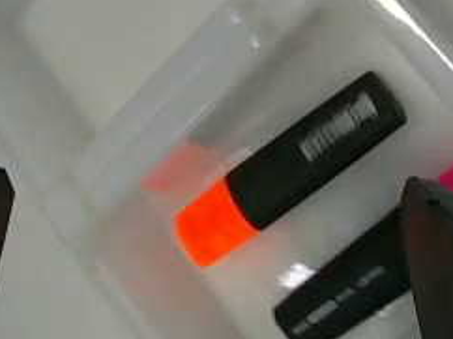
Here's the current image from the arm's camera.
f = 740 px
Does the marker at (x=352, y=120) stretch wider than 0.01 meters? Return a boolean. True
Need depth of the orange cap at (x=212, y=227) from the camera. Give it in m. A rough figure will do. ~0.30 meters.
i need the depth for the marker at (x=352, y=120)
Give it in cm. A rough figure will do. ~27 centimeters.
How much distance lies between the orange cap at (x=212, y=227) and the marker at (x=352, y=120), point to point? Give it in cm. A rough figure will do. ~7 centimeters.
